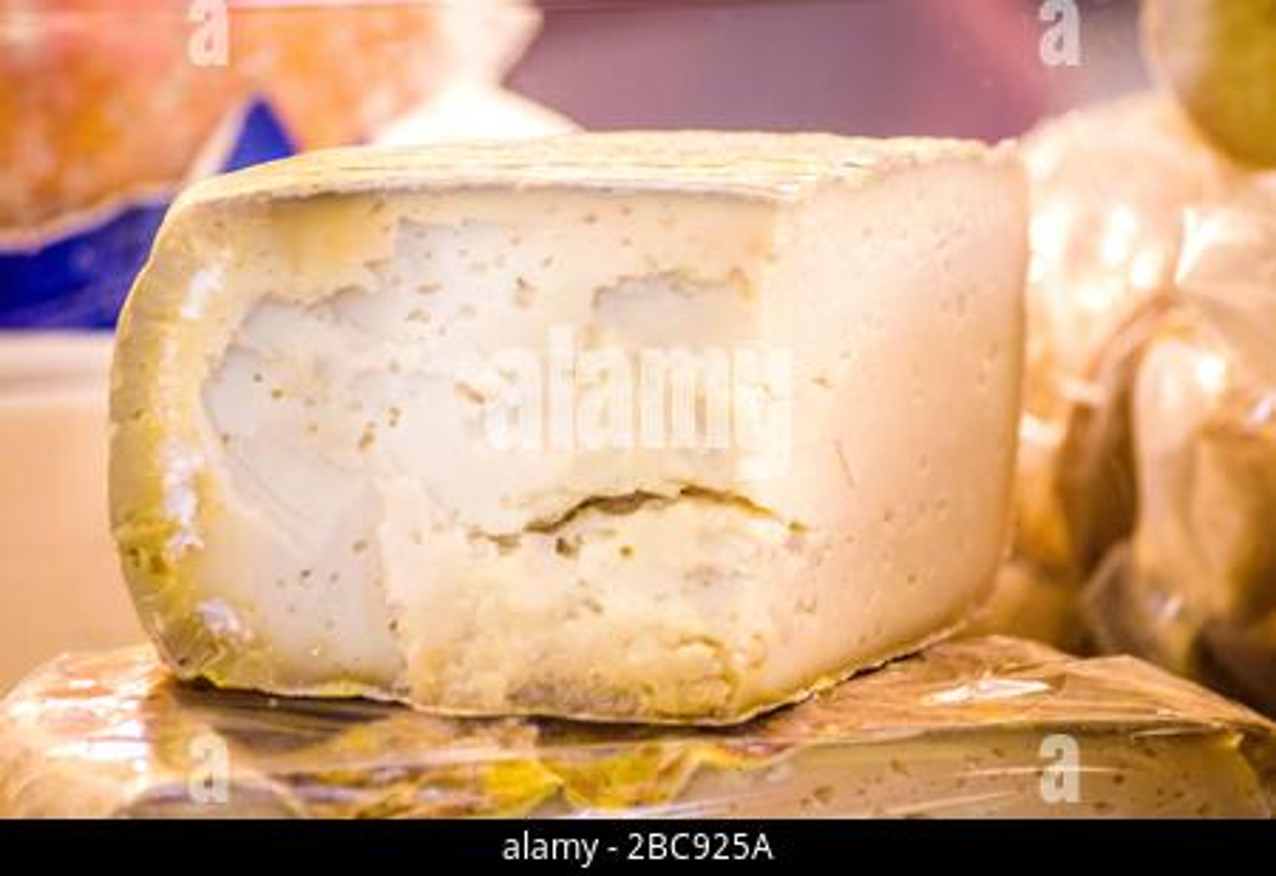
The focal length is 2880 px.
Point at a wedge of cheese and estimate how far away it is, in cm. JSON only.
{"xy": [571, 415], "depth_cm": 53.1}
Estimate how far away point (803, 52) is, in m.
0.608
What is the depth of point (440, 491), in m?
0.540
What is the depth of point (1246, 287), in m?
0.598
